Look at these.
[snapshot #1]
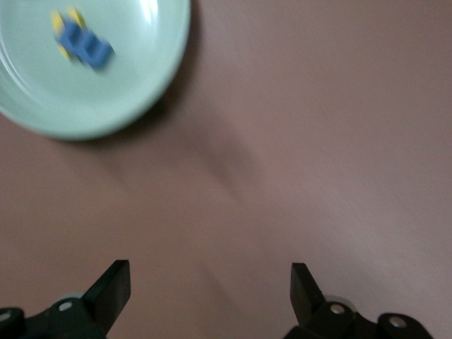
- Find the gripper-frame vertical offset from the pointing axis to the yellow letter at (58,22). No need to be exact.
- 18 centimetres up
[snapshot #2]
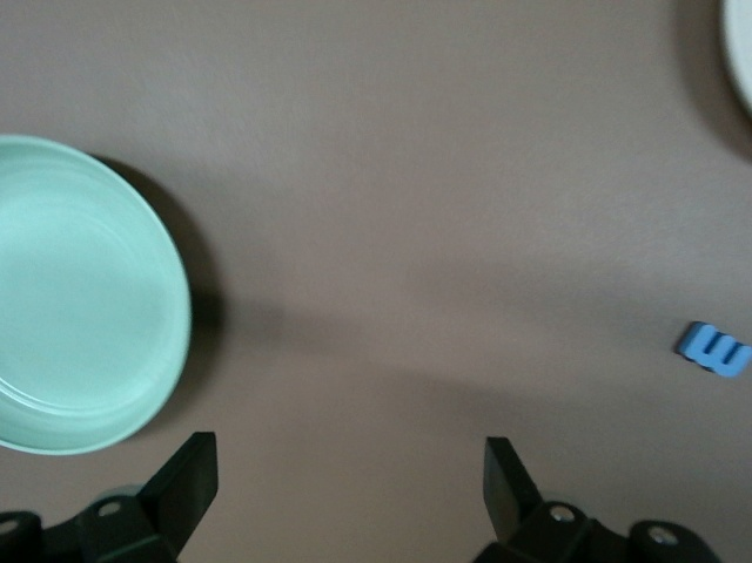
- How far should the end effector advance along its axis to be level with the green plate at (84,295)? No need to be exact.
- approximately 14 centimetres
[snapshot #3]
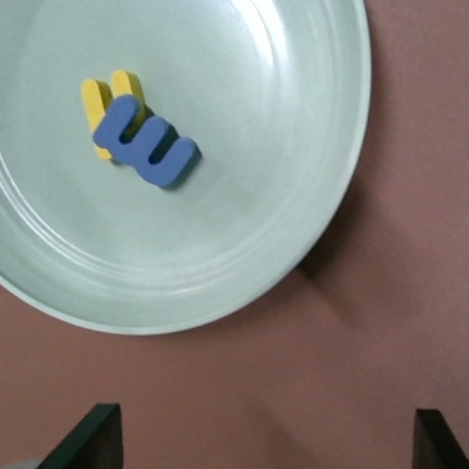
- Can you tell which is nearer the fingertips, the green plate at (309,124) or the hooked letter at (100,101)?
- the green plate
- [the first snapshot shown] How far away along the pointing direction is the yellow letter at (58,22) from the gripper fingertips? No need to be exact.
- approximately 7 centimetres
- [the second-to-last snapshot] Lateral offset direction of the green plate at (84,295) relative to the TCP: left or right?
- left
